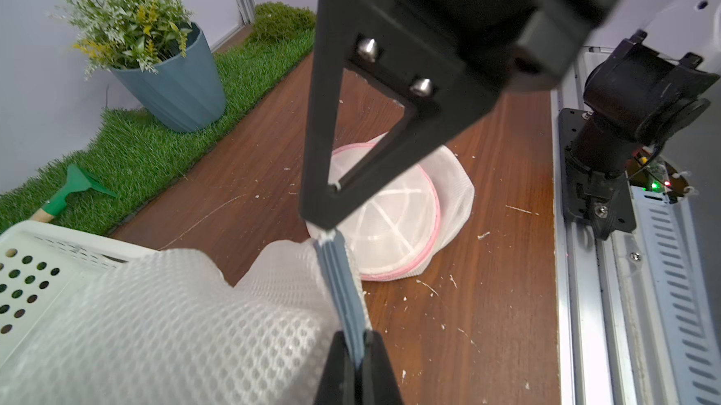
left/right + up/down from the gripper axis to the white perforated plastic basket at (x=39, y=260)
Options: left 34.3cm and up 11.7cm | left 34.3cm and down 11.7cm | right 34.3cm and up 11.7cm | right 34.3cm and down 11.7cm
left 34.3cm and down 11.7cm
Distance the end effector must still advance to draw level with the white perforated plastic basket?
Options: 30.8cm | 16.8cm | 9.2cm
16.8cm
